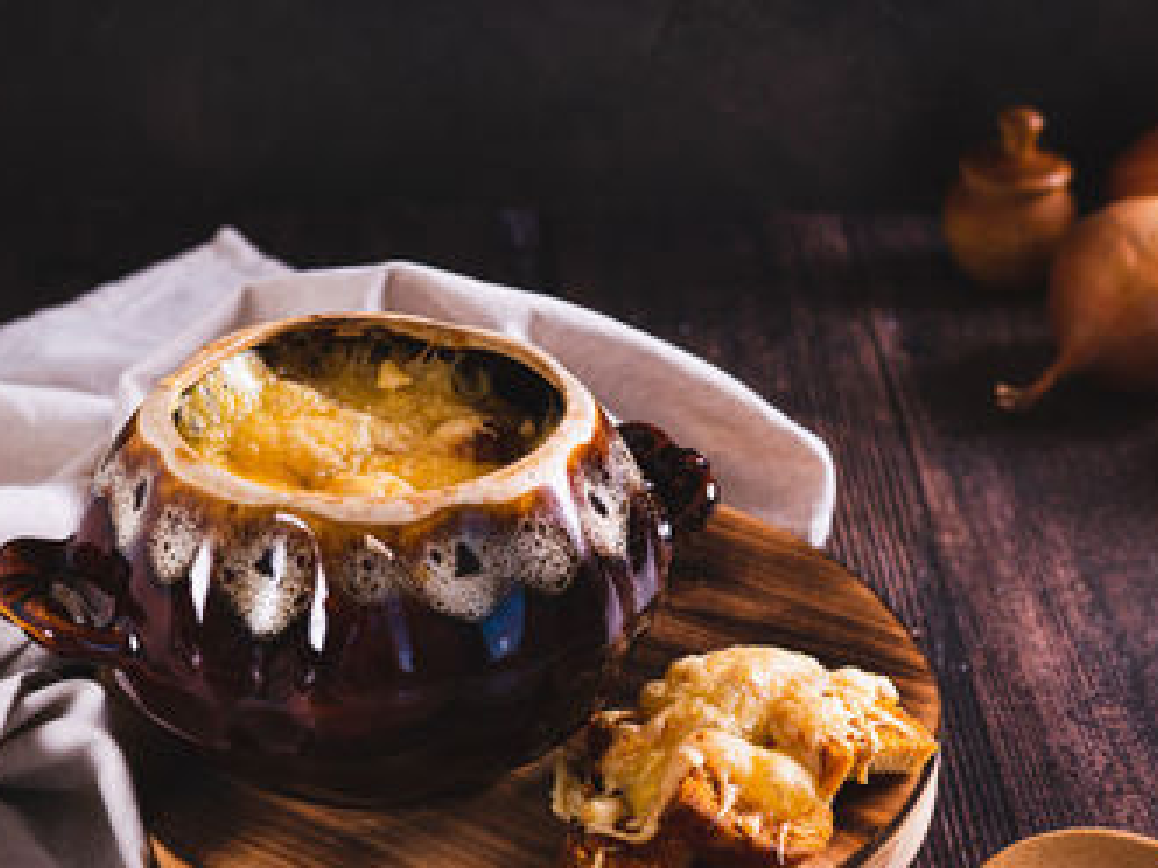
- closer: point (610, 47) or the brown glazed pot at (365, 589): the brown glazed pot at (365, 589)
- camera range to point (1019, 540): 73.9 cm
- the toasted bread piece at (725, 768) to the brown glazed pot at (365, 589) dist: 8.3 cm
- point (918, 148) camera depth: 95.0 cm
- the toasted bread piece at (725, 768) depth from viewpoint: 54.1 cm
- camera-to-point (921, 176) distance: 95.7 cm
